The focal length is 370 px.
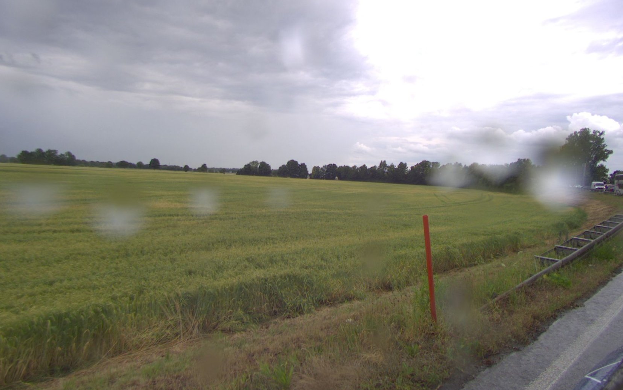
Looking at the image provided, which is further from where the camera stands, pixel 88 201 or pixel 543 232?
pixel 88 201

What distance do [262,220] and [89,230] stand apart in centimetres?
800

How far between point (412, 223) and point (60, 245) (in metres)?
16.8

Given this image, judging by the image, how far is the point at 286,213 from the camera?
2367 cm

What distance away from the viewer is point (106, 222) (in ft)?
52.0

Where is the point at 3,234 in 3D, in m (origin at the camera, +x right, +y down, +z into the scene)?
(-10.29, 1.26, 12.09)

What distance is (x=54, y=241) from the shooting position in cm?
1093

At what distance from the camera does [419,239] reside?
1439 cm

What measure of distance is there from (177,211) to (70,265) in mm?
12477

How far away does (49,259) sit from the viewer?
8.76m

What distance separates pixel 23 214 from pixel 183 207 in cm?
837

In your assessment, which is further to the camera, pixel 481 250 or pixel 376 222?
pixel 376 222

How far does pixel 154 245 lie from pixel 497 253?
1198 centimetres

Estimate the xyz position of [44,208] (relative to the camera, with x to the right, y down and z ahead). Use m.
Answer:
(-14.39, 0.72, 19.60)

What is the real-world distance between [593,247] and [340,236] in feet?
28.8

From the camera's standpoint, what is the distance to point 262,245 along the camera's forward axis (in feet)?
40.7

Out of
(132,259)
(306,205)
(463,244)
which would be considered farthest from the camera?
(306,205)

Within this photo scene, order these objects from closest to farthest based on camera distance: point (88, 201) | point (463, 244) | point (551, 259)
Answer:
1. point (551, 259)
2. point (463, 244)
3. point (88, 201)

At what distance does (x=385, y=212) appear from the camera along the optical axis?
2800 cm

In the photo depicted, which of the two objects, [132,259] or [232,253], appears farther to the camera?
[232,253]

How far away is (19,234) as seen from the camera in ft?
38.3

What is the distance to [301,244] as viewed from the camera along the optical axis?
1288 cm

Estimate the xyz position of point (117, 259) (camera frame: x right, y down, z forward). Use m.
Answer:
(-4.90, 1.56, 9.30)
